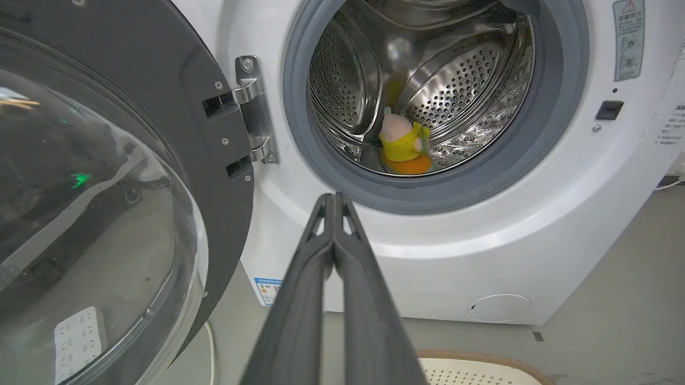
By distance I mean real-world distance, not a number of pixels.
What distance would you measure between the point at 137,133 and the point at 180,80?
0.059 metres

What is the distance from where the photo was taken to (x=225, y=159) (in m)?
0.289

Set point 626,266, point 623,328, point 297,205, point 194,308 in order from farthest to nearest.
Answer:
1. point 626,266
2. point 623,328
3. point 297,205
4. point 194,308

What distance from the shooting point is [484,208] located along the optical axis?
1.250 ft

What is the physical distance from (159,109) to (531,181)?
0.436 meters

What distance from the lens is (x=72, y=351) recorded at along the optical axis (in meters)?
0.242

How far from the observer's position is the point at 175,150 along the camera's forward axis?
0.794 ft

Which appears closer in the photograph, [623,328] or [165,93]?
[165,93]

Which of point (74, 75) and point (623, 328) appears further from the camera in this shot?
point (623, 328)

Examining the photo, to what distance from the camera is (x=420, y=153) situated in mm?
560

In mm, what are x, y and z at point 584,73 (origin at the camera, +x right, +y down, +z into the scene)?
(260, -120, 260)

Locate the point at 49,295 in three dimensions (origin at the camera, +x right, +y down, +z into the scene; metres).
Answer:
(-0.265, 0.100, 0.225)

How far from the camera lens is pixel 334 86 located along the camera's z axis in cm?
67.6

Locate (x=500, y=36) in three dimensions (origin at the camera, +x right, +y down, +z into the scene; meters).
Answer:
(0.353, -0.328, 0.550)

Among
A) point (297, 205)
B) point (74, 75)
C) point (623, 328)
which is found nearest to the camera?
point (74, 75)

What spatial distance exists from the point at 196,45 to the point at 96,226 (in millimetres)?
190

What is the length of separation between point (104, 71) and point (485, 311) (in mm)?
658

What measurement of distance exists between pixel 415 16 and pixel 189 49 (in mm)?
506

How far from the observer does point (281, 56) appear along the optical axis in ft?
0.964

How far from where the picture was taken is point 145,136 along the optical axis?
0.726ft

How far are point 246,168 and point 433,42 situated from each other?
51.8 cm

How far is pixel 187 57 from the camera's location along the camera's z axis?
0.742ft

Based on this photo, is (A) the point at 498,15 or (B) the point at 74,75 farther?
(A) the point at 498,15
